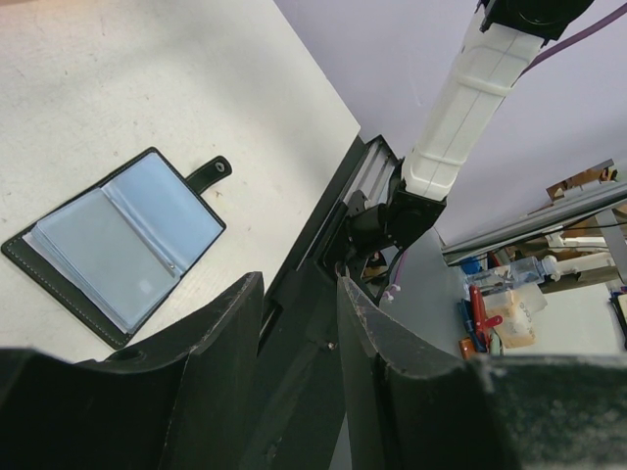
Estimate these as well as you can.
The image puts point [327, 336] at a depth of 45.3 cm.
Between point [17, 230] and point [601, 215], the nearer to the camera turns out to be point [17, 230].
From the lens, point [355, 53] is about 70.6 cm away.
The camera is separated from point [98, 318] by 27.1 cm.
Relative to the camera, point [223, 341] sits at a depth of 8.9 cm.
